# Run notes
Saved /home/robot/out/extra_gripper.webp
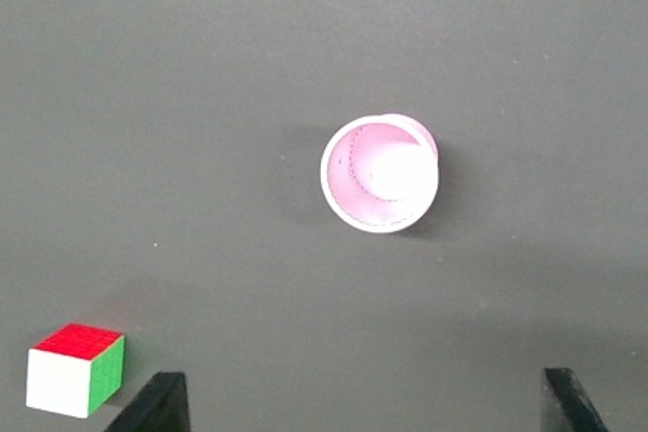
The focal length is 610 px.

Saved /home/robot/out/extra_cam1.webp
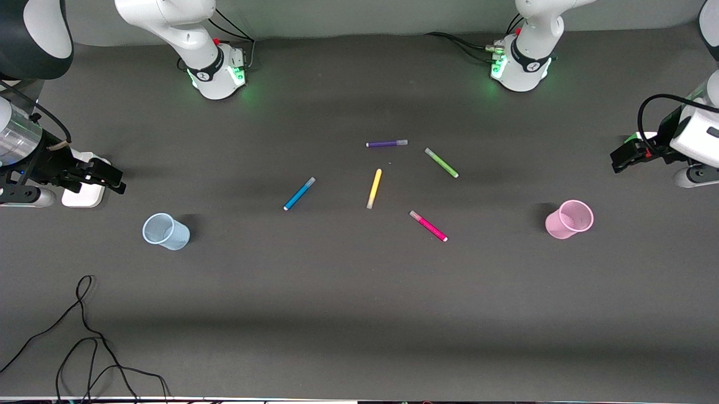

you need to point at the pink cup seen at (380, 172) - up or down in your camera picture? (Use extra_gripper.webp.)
up

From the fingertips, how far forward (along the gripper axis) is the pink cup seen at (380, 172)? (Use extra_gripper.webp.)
38.3 cm

